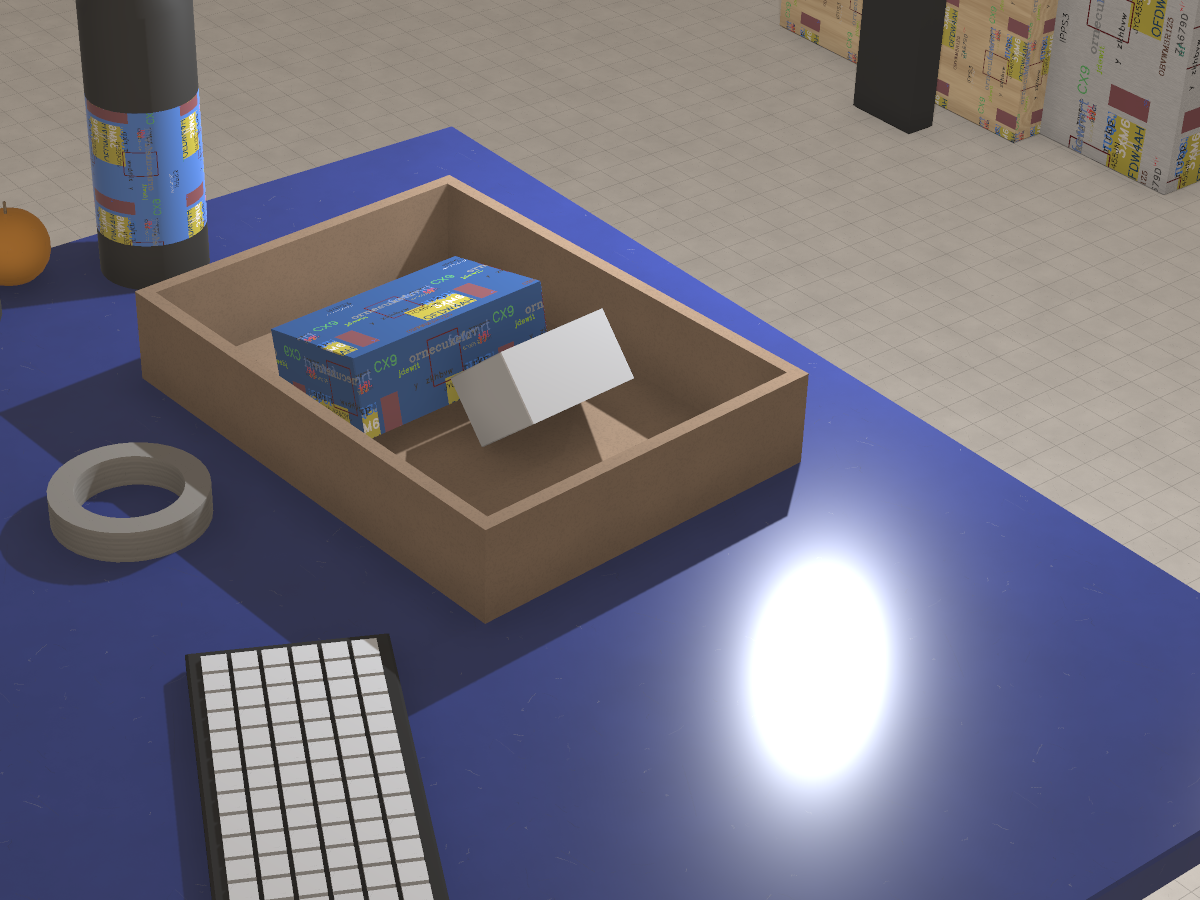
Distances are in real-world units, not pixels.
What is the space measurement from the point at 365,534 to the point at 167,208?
39.1cm

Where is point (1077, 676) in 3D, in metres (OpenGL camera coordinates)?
(0.307, -0.146, -1.572)

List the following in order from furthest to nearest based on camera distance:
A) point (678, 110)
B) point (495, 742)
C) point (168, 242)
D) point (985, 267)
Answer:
point (678, 110)
point (985, 267)
point (168, 242)
point (495, 742)

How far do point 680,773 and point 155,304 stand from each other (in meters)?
0.570

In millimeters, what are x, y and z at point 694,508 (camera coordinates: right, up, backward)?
(66, -41, -1707)

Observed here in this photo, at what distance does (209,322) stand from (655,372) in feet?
1.115

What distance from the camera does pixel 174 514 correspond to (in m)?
1.652

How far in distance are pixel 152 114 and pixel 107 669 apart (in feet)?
1.681

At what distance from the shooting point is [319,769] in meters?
1.448

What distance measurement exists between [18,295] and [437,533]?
0.521 metres

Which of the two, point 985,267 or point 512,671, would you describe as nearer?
point 512,671

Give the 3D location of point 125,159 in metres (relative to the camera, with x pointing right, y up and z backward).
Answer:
(-0.367, 0.225, -1.891)

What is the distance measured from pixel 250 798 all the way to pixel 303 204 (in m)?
0.776

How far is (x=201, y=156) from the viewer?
193.4 cm

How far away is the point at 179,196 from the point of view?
192.0 cm

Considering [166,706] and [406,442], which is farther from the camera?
[406,442]

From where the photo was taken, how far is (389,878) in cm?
137.3

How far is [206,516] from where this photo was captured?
5.498ft

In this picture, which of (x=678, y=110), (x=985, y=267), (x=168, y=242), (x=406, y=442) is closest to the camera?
(x=406, y=442)

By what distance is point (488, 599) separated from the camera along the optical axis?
1.591 meters

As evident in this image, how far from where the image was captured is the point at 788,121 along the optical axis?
158.67 inches

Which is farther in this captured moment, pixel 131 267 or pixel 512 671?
pixel 131 267

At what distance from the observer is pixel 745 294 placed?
11.616 ft
